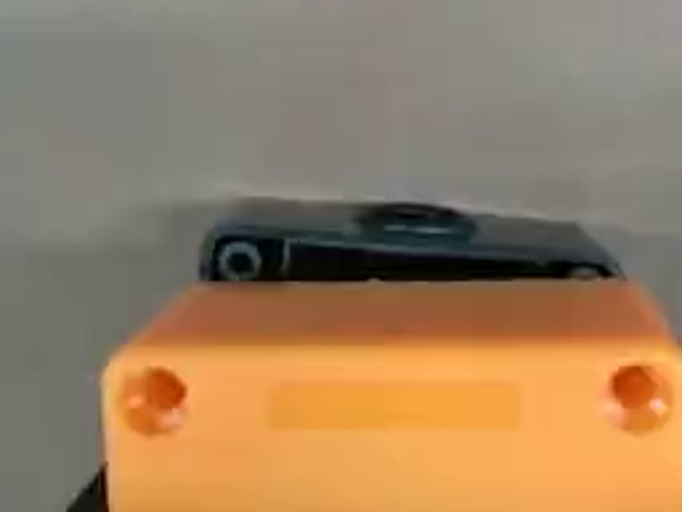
The z-distance from the camera to the spot at pixel (224, 263) is 17 centimeters.
Of the spot at pixel (444, 346) and the spot at pixel (606, 152), the one sitting further away is the spot at pixel (606, 152).
The range from the camera to the spot at pixel (54, 104) is 20 centimeters.
The distance from the spot at pixel (619, 176) to the spot at pixel (444, 346) is 8 centimeters.
The range from the camera to the spot at pixel (192, 3) is 19 centimeters.
Of the spot at pixel (195, 327) and the spot at pixel (619, 176), the camera is closer to the spot at pixel (195, 327).
